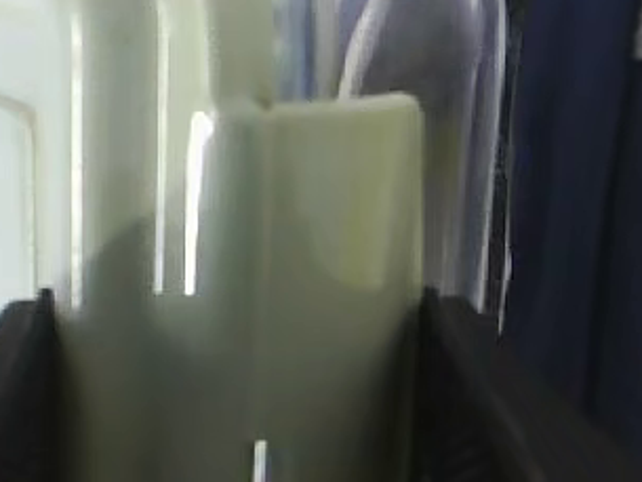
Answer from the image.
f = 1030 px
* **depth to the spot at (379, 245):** 10.4 centimeters
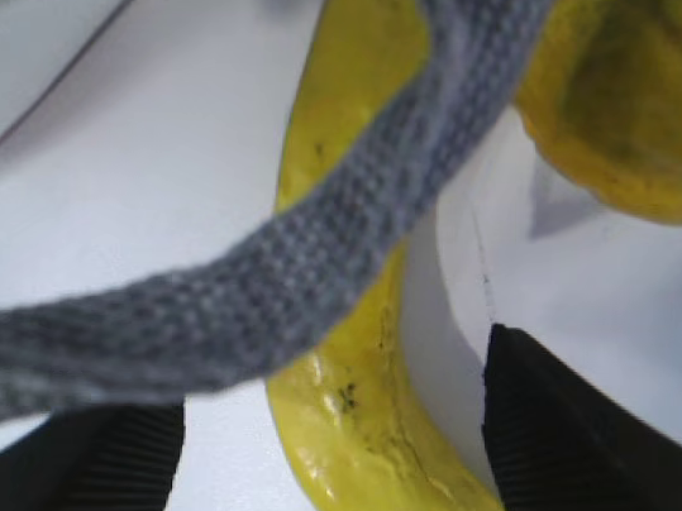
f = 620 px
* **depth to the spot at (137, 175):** 19.4 centimeters
